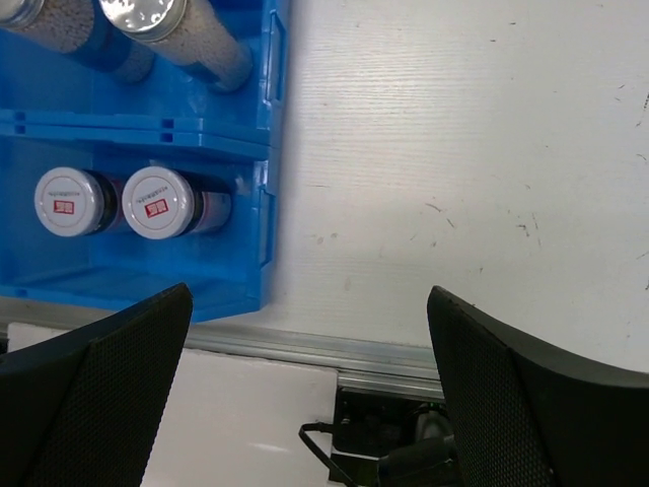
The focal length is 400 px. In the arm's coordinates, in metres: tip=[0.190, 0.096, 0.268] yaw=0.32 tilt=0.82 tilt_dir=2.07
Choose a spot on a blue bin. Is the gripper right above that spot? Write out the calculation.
Blue bin: pixel (66, 116)
Going straight down, the gripper lands at: (365, 244)
Offset right in the image ≈ -0.235 m
Offset up in the image ≈ 0.108 m
Image right, in the arm's axes = (cos(yaw), sin(yaw)) = (cos(0.32), sin(0.32)) = (0.949, 0.315)
Image up, in the arm's axes = (-sin(yaw), cos(yaw)) = (-0.315, 0.949)
Move = offset right * image right + offset up * image up = -0.235 * (0.949, 0.315) + 0.108 * (-0.315, 0.949) = (-0.257, 0.028) m
Target = tip + move = (0.190, 0.096) + (-0.257, 0.028) = (-0.067, 0.124) m
Distance to move = sqrt((-0.257)^2 + 0.028^2) = 0.259 m
Lined up (within 0.02 m)? 0.259 >= 0.02, so no
